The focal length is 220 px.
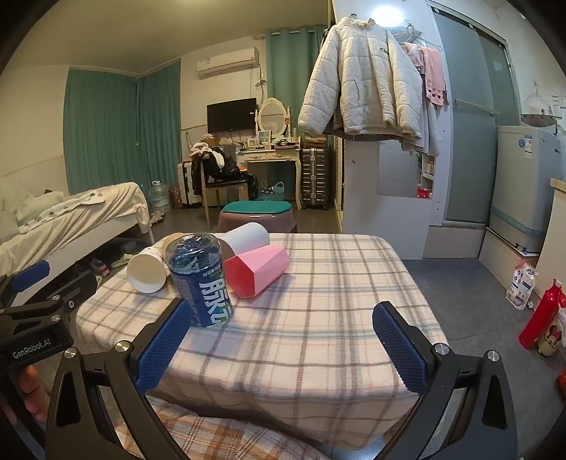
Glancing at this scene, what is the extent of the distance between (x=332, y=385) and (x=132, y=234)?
216.8cm

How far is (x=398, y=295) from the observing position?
0.29 m

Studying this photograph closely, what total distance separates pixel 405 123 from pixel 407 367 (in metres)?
1.07

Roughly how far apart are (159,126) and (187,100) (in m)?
0.70

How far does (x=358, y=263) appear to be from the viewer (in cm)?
39.0

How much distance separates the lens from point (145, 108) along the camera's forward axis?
9.114ft

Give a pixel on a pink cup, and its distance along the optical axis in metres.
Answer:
(258,271), 0.294 metres

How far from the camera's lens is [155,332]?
73mm

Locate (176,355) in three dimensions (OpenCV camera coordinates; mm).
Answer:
(-126, 140, 208)

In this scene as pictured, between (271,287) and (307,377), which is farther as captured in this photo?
(271,287)

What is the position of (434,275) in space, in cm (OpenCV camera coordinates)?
(99.1, 24.6, 116.0)

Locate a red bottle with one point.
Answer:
[541, 311]

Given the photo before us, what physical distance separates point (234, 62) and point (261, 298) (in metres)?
3.15

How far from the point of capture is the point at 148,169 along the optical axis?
320.6 centimetres

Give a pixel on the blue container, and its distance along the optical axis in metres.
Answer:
[200, 280], 0.229 metres

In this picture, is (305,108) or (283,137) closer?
(305,108)

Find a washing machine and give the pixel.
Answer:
(524, 188)

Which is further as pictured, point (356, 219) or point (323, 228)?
point (323, 228)

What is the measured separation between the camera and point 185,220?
7.784 ft

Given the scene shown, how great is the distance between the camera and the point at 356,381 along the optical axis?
0.17 m

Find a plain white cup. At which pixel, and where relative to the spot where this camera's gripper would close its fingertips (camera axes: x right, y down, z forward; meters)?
(248, 235), offset (-0.063, -0.039, 0.256)

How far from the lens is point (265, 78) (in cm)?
234.6
